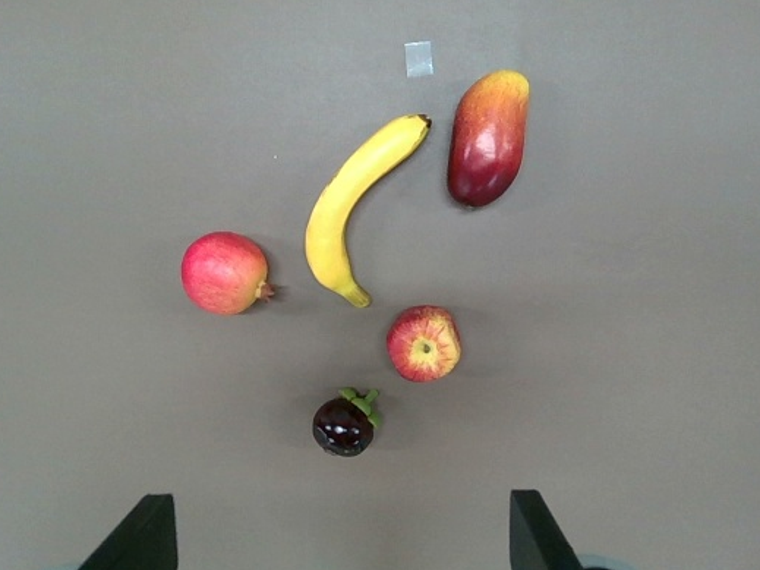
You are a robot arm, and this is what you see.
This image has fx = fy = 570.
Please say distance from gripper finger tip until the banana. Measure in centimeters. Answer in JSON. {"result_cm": 39.6}
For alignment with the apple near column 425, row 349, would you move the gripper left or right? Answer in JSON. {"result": "right"}
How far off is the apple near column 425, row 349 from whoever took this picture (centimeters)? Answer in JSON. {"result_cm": 51.8}
